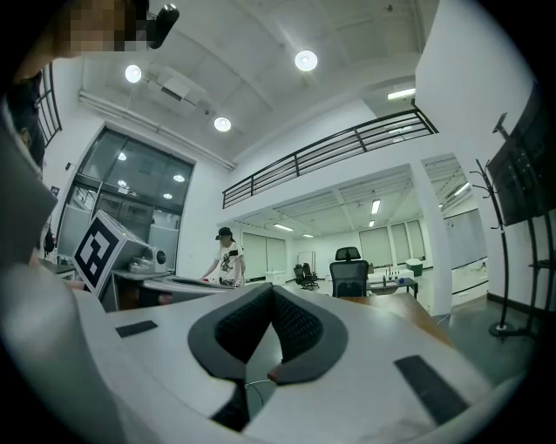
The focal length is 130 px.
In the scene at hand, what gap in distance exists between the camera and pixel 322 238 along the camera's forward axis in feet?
22.102

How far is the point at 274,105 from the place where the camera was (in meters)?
3.328

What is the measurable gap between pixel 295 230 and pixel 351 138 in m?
4.172

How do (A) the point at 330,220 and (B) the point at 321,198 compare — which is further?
(A) the point at 330,220

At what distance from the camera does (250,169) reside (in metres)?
4.100

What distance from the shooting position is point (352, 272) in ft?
5.033

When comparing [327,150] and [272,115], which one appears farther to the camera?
[272,115]

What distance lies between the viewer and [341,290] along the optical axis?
1521 millimetres

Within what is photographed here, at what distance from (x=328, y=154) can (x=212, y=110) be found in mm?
3868

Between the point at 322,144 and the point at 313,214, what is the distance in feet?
7.168

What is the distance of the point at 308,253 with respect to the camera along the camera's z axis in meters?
6.899

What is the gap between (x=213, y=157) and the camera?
13.880 ft

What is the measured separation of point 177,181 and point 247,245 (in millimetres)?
3644

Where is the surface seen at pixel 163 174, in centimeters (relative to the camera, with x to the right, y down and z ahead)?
(-365.4, -151.9, 325.0)

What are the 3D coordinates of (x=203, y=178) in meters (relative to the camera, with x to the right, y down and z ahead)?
(-2.602, -1.543, 4.103)

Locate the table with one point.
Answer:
(404, 306)

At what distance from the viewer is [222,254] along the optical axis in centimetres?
193.3

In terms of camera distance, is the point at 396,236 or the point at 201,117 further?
the point at 396,236
